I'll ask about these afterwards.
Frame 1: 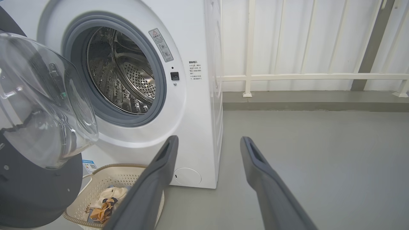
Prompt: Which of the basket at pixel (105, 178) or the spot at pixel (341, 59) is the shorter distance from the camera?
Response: The basket at pixel (105, 178) is nearer the lens.

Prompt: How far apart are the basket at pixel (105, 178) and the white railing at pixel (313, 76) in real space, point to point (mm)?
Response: I'd say 1360 mm.

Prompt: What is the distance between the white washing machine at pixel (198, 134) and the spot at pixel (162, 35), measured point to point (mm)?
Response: Around 278 mm.

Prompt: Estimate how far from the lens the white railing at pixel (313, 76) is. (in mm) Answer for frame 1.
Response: Somewhere near 1111 mm.

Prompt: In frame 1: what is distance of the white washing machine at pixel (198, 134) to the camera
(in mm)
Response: Its depth is about 476 mm.

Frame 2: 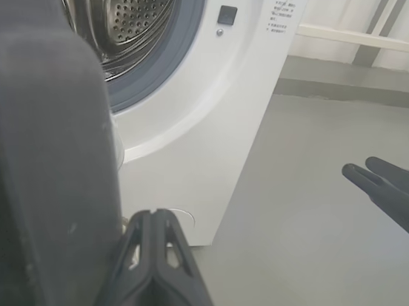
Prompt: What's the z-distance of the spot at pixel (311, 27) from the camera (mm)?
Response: I'd estimate 1462 mm.

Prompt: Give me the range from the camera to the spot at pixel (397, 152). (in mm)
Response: Approximately 1287 mm.

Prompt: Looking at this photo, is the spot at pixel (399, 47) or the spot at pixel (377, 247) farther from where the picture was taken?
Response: The spot at pixel (399, 47).

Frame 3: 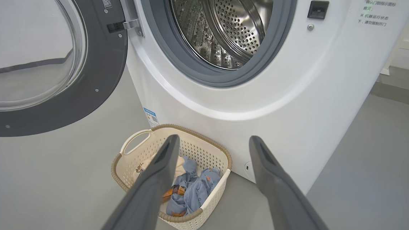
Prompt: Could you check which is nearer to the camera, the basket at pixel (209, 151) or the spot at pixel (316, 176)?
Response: It looks like the spot at pixel (316, 176) is nearer.

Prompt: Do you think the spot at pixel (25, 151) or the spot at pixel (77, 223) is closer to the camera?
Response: The spot at pixel (77, 223) is the nearer one.

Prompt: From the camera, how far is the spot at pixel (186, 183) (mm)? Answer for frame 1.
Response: It's 596 mm away.

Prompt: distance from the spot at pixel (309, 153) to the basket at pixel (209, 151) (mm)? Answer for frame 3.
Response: It's about 260 mm.

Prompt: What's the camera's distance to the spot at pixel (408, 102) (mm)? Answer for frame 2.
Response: It's roughly 1611 mm from the lens.

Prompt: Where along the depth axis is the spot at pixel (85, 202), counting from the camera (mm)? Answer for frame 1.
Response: I'd estimate 516 mm.

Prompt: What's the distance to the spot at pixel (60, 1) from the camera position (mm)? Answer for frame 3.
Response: The depth is 317 mm.

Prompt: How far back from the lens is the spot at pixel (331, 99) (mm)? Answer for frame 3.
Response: 249 mm.

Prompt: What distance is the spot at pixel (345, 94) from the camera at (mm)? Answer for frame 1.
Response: The spot at pixel (345, 94) sits about 1157 mm away.

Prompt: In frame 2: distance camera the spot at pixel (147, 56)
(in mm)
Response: Somewhere near 487 mm.

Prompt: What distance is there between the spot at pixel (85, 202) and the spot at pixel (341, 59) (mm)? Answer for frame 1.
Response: approx 1591 mm

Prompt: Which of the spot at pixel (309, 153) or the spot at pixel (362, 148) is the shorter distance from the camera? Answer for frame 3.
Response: the spot at pixel (309, 153)

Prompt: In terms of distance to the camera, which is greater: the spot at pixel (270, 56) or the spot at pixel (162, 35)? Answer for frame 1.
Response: It would be the spot at pixel (270, 56).

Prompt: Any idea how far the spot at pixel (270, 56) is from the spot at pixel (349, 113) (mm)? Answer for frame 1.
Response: About 655 mm, straight-line.

